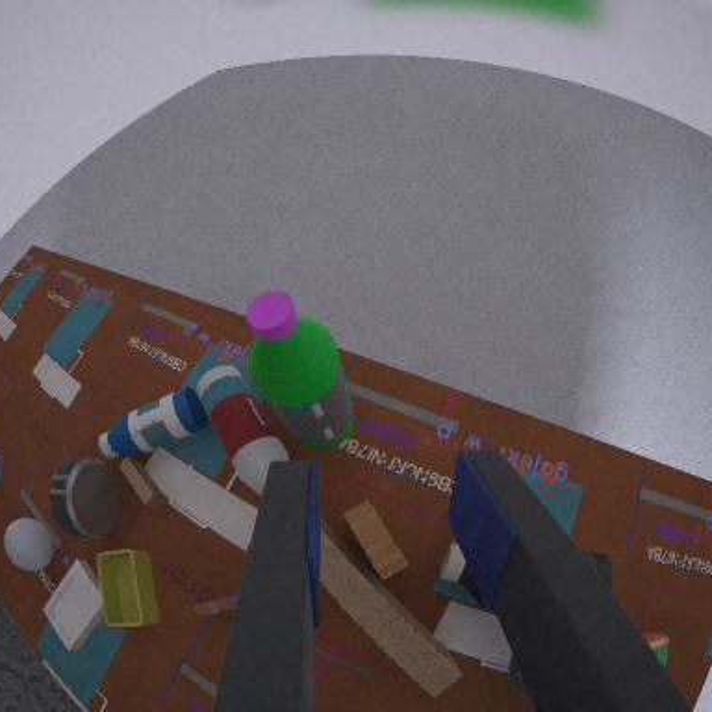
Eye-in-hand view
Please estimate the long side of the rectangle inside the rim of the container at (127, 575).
~71mm

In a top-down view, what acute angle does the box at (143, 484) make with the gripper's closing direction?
~43°

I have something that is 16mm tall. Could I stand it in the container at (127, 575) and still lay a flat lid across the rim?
yep

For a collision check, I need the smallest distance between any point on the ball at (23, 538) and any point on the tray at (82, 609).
~29mm

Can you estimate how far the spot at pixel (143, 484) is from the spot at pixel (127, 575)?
~105mm

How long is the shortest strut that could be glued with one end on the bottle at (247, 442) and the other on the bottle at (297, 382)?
~12mm

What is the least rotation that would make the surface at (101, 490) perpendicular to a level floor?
~0°

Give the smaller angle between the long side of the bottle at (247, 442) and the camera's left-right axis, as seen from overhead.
~55°

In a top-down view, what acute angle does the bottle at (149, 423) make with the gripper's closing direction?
~20°

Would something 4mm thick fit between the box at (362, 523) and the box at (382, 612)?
yep

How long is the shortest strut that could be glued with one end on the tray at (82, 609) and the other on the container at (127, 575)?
~7mm

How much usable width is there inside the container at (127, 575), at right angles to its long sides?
~44mm

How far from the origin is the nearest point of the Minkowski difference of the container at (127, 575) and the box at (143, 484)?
~49mm

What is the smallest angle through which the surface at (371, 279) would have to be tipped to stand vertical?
~90°

